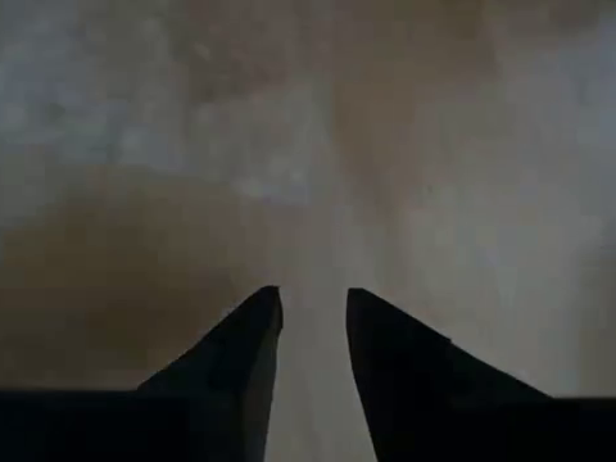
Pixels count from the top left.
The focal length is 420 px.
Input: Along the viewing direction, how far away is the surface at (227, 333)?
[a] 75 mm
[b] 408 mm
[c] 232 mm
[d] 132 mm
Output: [a]
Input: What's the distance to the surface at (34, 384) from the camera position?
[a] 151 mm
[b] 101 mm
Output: [b]
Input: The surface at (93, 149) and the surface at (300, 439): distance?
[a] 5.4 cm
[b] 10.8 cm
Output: [b]
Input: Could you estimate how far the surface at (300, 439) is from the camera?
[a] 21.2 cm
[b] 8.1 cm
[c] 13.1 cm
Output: [c]
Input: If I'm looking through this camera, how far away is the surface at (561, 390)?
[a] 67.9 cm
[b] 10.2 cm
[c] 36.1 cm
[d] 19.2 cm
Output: [d]
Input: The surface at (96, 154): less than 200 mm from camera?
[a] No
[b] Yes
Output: [b]
